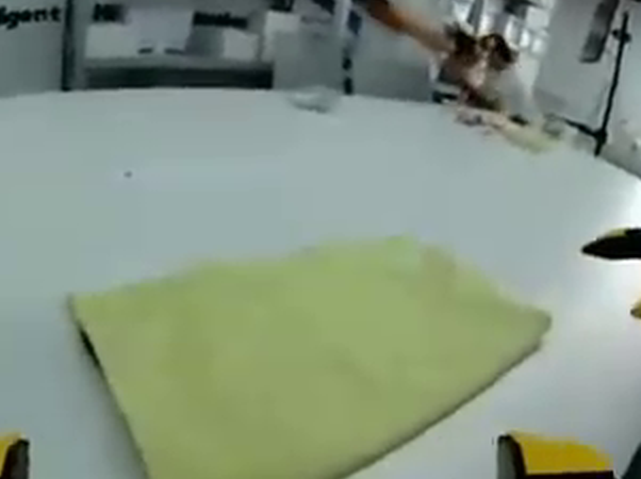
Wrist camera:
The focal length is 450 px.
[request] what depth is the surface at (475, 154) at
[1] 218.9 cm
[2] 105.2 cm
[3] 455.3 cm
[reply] [2]
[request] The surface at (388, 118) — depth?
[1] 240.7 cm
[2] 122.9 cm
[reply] [2]
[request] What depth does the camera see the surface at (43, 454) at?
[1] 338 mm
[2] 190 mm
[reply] [2]
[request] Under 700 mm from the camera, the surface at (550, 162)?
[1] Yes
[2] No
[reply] [2]
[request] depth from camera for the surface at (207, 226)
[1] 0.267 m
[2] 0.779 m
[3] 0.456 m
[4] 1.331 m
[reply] [3]
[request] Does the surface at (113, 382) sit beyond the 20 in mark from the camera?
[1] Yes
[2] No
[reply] [2]
